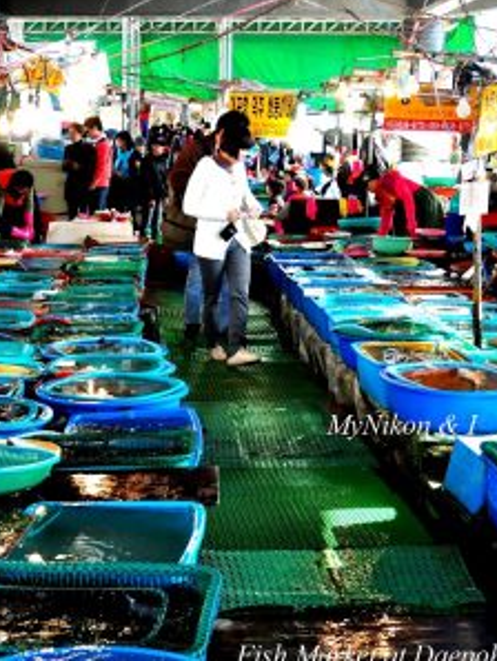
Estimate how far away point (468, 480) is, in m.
4.840
